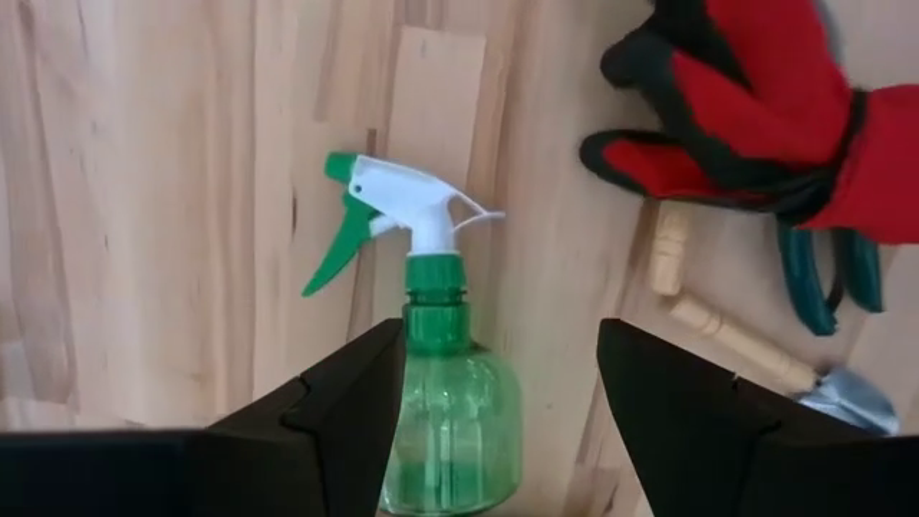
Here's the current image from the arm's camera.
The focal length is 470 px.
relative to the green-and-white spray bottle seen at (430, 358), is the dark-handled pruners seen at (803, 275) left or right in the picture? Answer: Right.
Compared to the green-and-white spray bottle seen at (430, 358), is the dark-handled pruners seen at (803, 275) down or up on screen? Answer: Up.
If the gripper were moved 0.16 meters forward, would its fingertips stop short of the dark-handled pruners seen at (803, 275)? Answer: No.
